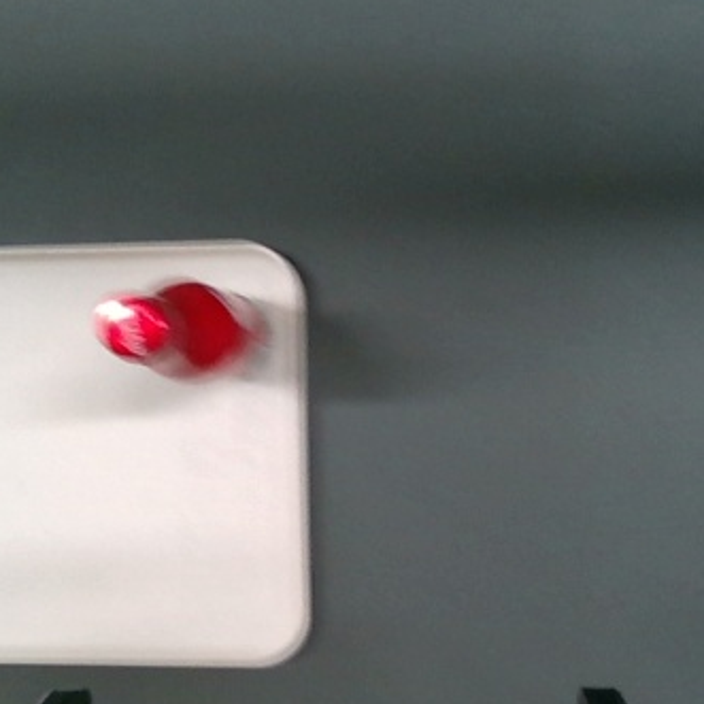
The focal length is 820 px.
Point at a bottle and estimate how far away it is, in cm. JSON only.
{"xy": [190, 328], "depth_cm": 38.6}
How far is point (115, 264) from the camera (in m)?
0.51
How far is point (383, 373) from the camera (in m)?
0.52
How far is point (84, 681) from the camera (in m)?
0.54
